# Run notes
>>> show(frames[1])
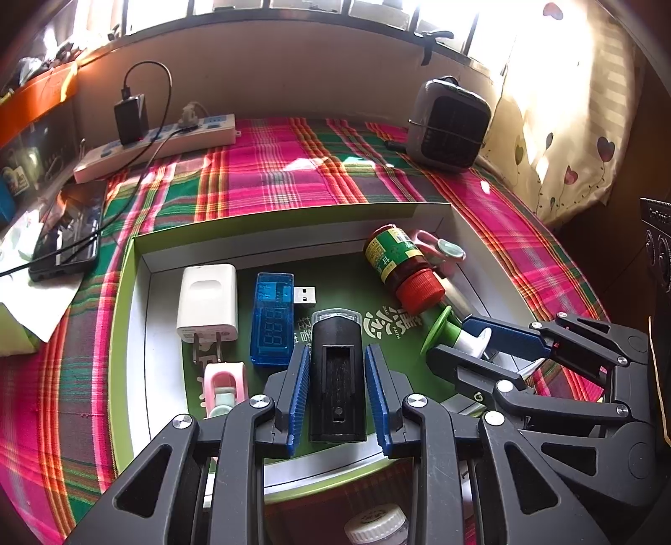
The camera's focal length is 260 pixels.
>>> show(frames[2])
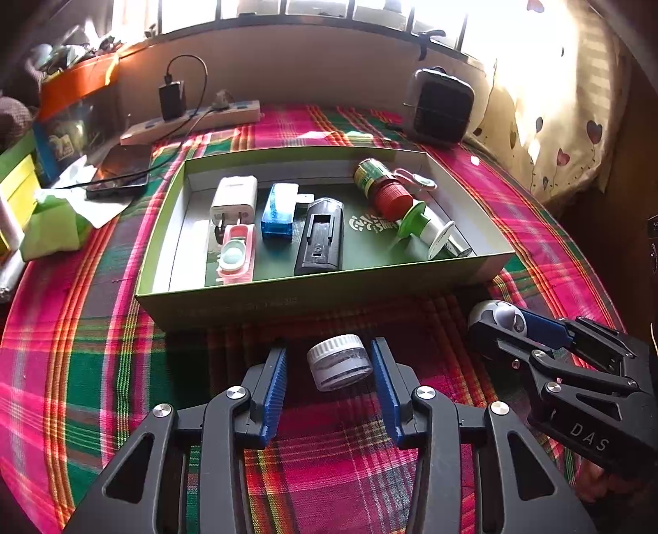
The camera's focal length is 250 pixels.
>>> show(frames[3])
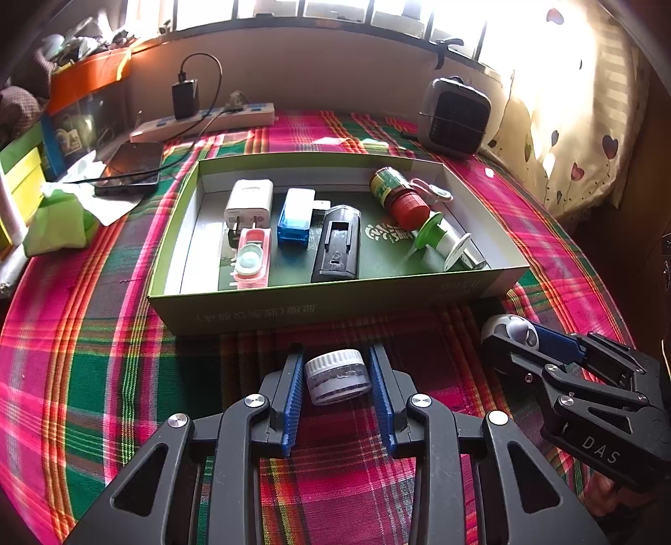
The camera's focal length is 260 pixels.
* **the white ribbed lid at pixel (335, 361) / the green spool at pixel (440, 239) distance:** 119 mm
